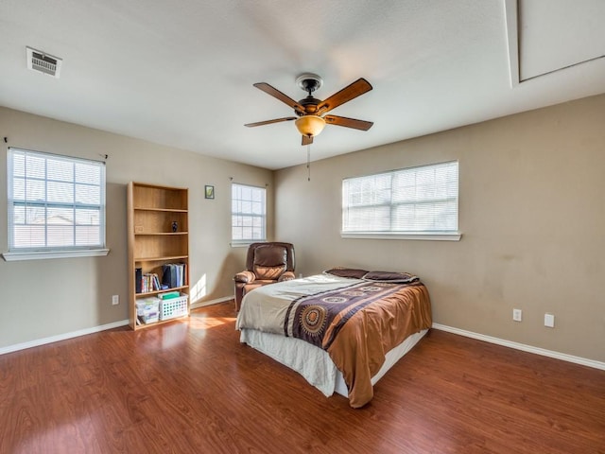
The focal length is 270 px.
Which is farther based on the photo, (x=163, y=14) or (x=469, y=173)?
(x=469, y=173)

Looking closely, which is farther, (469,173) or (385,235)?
(385,235)

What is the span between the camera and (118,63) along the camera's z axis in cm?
205

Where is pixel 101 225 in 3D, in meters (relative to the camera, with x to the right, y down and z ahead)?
(-2.60, -0.02, 3.45)

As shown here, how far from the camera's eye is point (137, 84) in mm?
2342

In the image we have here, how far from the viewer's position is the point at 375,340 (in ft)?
7.09

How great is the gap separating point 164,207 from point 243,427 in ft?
10.7

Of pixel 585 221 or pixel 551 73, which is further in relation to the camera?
pixel 585 221

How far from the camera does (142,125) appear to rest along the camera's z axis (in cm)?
325

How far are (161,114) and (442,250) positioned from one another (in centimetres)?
373

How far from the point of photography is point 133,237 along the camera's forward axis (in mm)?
3432

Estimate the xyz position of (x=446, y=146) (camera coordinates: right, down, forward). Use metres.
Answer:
(1.84, -1.03, 3.40)

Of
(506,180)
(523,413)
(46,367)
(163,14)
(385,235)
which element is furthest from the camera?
(385,235)

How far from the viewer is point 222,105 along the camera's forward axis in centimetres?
272

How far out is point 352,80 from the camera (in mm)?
2271

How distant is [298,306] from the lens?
8.05 ft

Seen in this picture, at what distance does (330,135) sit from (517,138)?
2100mm

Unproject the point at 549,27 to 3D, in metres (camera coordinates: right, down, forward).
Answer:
(1.56, -1.26, 1.68)

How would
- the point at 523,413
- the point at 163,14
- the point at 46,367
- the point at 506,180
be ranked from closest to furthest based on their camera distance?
the point at 163,14 < the point at 523,413 < the point at 46,367 < the point at 506,180

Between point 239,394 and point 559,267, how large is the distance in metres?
3.26

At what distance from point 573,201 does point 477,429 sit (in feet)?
7.71

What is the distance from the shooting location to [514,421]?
5.87 ft

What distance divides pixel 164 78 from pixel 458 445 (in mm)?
3380
